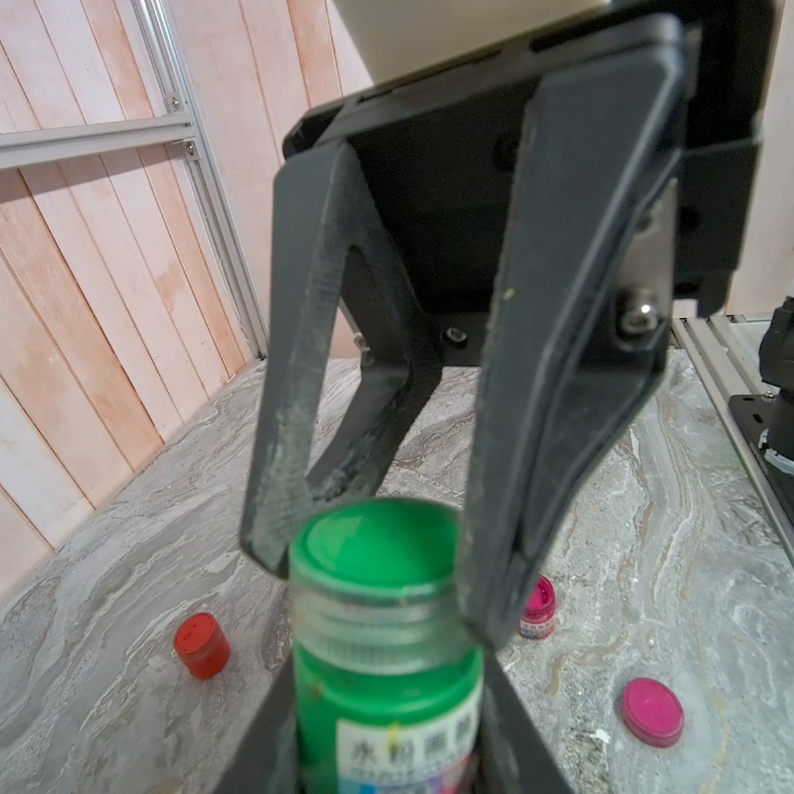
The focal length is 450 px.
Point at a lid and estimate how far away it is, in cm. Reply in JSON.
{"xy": [652, 714], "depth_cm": 27.3}
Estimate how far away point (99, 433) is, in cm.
57.7
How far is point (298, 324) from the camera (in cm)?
8.3
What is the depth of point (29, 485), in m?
0.501
